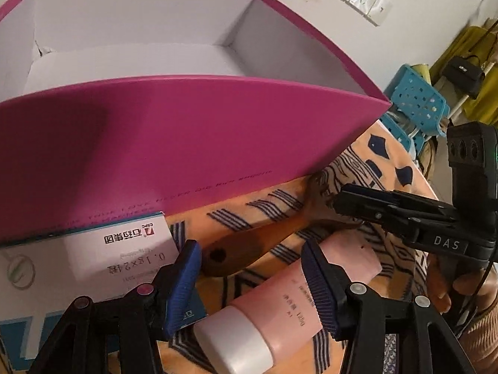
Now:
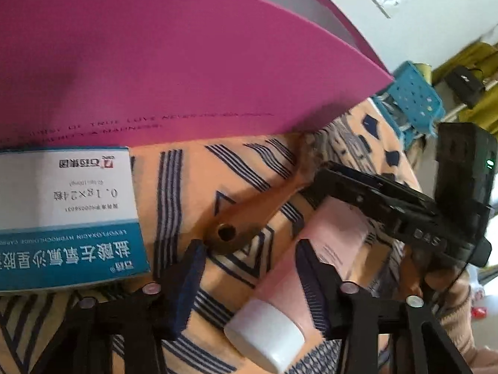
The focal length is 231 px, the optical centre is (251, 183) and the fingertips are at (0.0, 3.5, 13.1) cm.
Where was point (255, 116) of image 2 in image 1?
[266, 172]
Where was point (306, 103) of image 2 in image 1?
[310, 150]
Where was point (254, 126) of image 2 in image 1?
[267, 181]
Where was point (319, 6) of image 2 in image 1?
[304, 37]
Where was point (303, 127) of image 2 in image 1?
[310, 169]
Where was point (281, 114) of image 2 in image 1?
[288, 165]
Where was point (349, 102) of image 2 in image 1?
[351, 136]
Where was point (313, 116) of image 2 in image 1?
[319, 158]
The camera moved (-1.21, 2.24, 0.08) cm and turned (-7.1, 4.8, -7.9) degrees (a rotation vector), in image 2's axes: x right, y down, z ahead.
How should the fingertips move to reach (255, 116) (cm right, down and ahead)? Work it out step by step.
In image 1: (266, 172)
Lens distortion: too large to triangulate
Depth ≈ 15.8 cm
Right of the camera ≈ 0.3 cm
Down from the camera ≈ -4.8 cm
Offset = (right, down, depth) - fingertips = (0.3, -4.8, 15.8) - (0.0, 3.5, 13.1) = (0.3, -8.3, 2.7) cm
Between the fingers? no
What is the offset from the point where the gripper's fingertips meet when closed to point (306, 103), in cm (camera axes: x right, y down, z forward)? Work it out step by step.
In image 1: (310, 150)
Lens distortion: too large to triangulate
Depth ≈ 16.6 cm
Right of the camera ≈ 4.3 cm
Down from the camera ≈ -6.1 cm
Offset = (right, down, depth) - fingertips = (4.3, -6.1, 16.6) - (0.0, 3.5, 13.1) = (4.3, -9.6, 3.5) cm
Between the fingers? no
